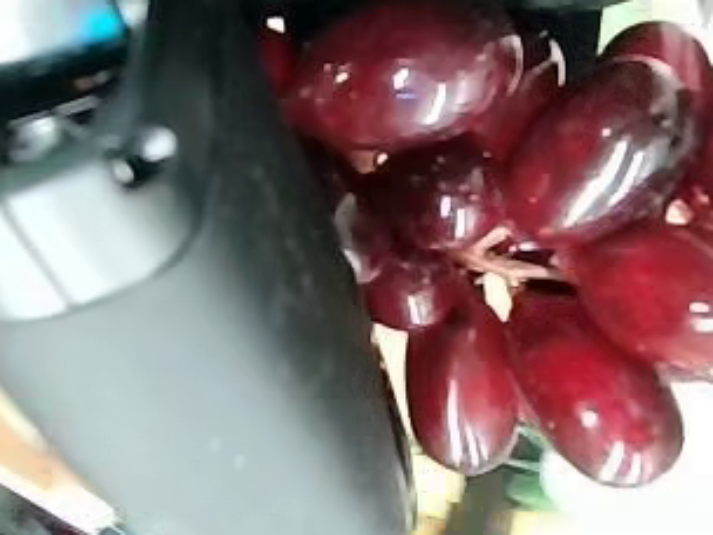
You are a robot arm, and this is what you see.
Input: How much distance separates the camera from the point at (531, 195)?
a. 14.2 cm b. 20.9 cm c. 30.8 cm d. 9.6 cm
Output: d. 9.6 cm
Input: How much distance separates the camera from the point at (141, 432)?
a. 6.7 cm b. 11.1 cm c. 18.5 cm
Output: a. 6.7 cm
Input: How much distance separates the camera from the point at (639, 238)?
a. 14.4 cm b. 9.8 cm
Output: b. 9.8 cm
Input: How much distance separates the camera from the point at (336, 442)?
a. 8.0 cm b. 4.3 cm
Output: a. 8.0 cm
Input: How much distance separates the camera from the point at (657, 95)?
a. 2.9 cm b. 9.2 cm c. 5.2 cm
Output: b. 9.2 cm
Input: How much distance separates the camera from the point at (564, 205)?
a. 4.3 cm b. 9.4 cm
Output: b. 9.4 cm
